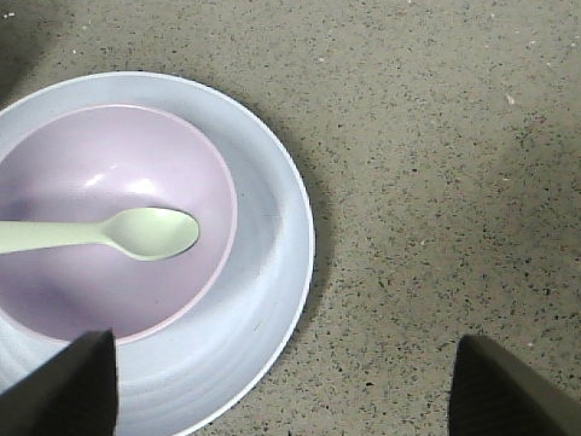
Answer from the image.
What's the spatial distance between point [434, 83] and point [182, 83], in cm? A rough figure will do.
17 cm.
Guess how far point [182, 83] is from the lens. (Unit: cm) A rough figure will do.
37 cm.
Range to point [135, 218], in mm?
334 mm.
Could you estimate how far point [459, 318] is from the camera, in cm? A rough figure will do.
34 cm.
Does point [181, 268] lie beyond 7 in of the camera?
Yes.
